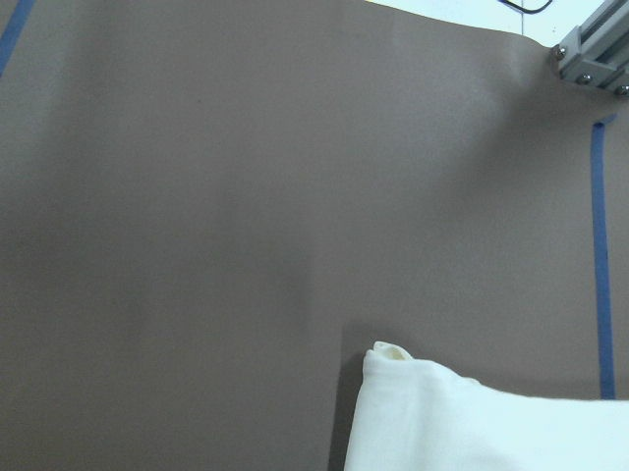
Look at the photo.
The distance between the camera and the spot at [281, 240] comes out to 27 cm.
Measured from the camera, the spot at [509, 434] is 24 cm away.
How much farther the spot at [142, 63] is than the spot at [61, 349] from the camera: 6 cm.
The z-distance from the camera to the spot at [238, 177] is 28 cm.
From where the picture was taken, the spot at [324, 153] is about 29 cm away.
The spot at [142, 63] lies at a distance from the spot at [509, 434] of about 30 cm.
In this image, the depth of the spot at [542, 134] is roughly 32 cm.
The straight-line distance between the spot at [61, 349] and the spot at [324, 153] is 18 cm.
